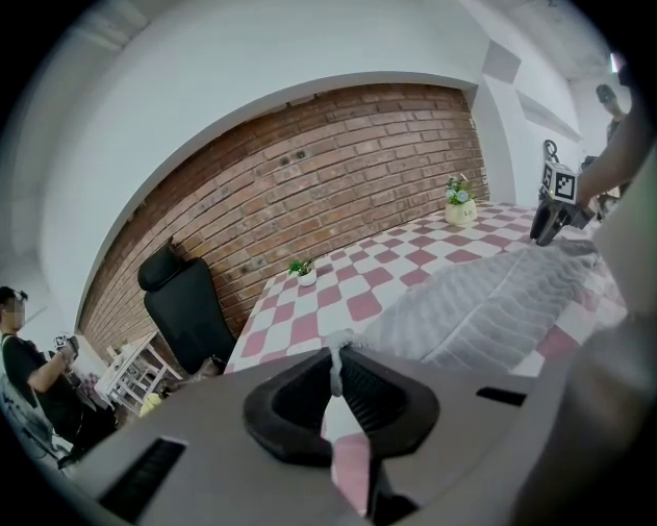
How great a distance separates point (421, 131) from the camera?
0.575m

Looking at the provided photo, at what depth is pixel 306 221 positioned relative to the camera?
67.7 cm

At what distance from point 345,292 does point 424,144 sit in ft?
2.690

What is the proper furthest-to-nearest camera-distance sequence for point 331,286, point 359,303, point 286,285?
1. point 286,285
2. point 331,286
3. point 359,303

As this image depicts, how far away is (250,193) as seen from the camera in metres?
0.610

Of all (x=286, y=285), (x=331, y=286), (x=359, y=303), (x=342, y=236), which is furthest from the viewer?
(x=342, y=236)

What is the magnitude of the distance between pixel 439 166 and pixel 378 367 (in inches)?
38.15

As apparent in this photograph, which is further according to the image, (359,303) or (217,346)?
(217,346)

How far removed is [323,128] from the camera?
55.0 centimetres

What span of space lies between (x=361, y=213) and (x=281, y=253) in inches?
16.26

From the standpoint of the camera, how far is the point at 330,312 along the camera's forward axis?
0.342 metres

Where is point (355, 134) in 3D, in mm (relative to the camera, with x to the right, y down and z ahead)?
(115, -560, 570)

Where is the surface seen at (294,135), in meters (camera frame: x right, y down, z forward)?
(-0.146, -0.535, 0.550)

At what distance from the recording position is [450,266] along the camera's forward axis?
0.306 meters

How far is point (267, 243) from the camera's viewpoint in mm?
688

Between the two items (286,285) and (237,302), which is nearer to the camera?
(286,285)

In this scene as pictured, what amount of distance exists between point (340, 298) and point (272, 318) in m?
0.201

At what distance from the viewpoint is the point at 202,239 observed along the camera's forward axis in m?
0.643

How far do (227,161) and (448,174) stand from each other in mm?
1084

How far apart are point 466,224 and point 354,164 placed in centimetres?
51.4

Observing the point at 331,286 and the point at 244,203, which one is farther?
the point at 244,203

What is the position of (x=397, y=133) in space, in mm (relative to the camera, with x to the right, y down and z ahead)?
(316, -606, 576)

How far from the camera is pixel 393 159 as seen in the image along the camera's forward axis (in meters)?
0.619
